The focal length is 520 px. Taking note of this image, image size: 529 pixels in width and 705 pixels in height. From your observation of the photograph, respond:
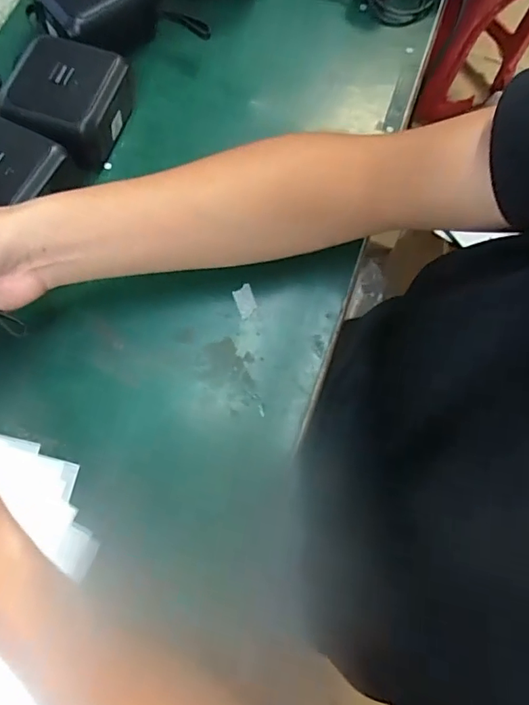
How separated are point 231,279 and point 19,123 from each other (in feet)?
0.69

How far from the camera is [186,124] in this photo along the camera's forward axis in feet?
1.49

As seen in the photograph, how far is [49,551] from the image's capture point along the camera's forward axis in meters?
0.34

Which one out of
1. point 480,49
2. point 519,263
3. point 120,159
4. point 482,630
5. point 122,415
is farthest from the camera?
point 480,49

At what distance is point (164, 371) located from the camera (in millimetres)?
383

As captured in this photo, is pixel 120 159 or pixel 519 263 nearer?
pixel 519 263

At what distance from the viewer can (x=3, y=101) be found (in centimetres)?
36.6

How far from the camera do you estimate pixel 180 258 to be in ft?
1.15

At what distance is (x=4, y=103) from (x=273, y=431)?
33.2cm

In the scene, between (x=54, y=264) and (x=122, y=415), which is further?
(x=122, y=415)

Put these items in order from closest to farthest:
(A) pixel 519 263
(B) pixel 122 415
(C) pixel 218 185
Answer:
(A) pixel 519 263, (C) pixel 218 185, (B) pixel 122 415

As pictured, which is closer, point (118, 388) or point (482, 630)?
point (482, 630)

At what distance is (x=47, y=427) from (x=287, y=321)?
0.644ft

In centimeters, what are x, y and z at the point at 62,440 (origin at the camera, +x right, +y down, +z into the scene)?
(-14.9, 6.1, 35.9)

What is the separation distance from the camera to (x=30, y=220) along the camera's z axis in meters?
0.29

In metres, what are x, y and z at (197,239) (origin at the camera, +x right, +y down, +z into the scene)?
(-0.050, -0.080, 0.346)

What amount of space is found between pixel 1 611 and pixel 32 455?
0.12 m

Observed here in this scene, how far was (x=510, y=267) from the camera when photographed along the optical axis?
0.30m

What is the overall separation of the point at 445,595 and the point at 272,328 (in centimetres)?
19.8

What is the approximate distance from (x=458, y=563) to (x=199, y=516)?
0.16m

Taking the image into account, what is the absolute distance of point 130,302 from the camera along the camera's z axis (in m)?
0.39

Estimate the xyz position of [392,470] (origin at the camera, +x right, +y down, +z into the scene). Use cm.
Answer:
(7.7, 7.3, 36.7)

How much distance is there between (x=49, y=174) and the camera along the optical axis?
0.36 meters
